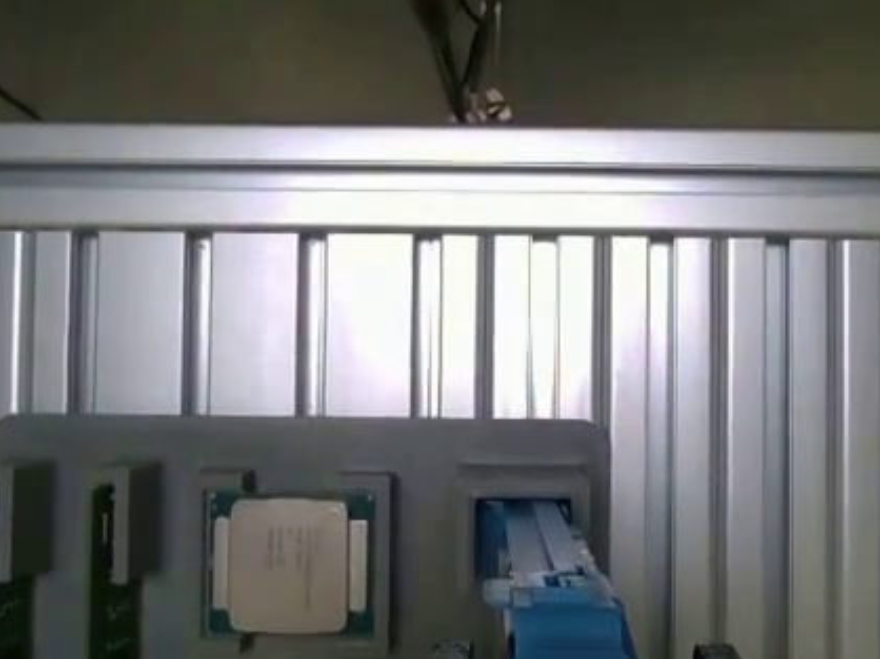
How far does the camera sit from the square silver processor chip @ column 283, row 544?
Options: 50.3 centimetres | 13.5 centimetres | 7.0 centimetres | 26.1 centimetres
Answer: 26.1 centimetres
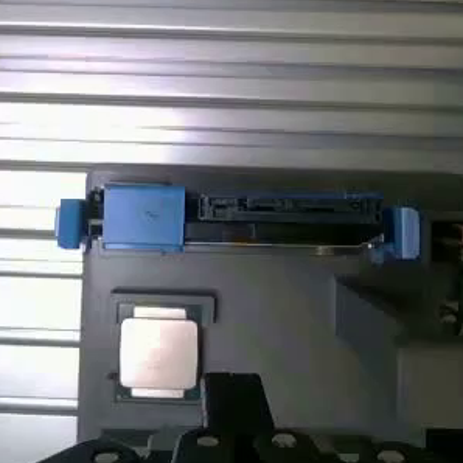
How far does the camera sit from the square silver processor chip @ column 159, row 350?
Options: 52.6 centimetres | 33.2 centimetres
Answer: 33.2 centimetres
